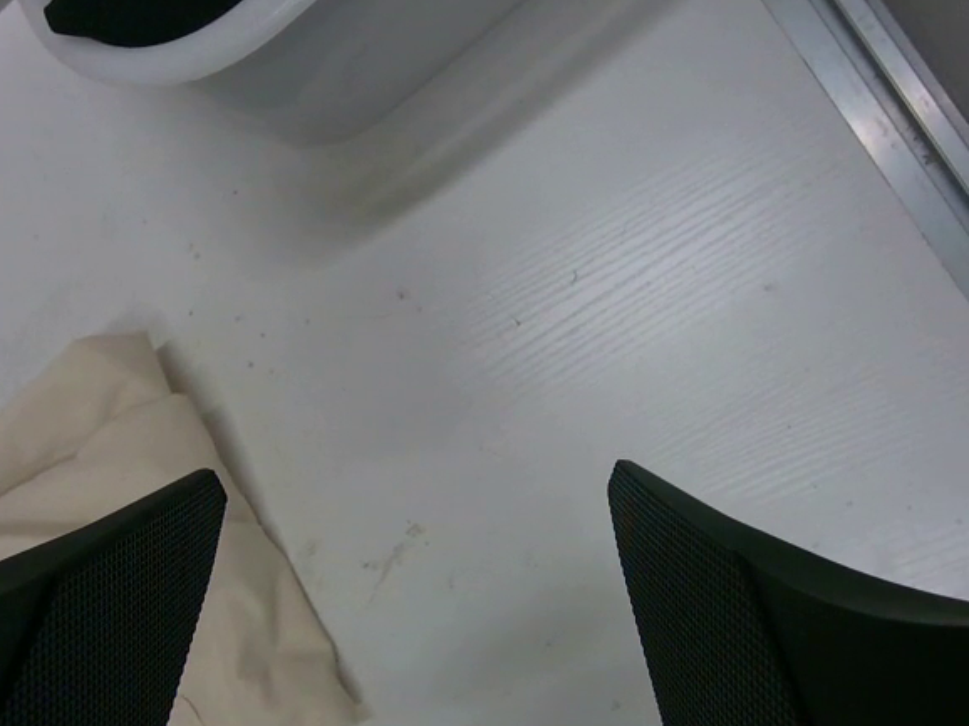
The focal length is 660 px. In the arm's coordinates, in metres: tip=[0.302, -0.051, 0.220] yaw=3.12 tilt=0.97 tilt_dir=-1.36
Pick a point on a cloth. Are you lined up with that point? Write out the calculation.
Cloth: at (114, 15)
Where the gripper would land if it went straight down: (556, 453)
Offset right in the image ≈ -0.139 m
Offset up in the image ≈ 0.174 m
Image right, in the arm's axes = (cos(yaw), sin(yaw)) = (cos(3.12), sin(3.12)) = (-1.000, 0.022)
Image up, in the arm's axes = (-sin(yaw), cos(yaw)) = (-0.022, -1.000)
Move = offset right * image right + offset up * image up = -0.139 * (-1.000, 0.022) + 0.174 * (-0.022, -1.000) = (0.135, -0.177) m
Goal = tip + move = (0.302, -0.051) + (0.135, -0.177) = (0.437, -0.228) m
Length of the move = sqrt(0.135^2 + (-0.177)^2) = 0.223 m
Lined up (within 0.02 m)? 0.223 >= 0.02, so no
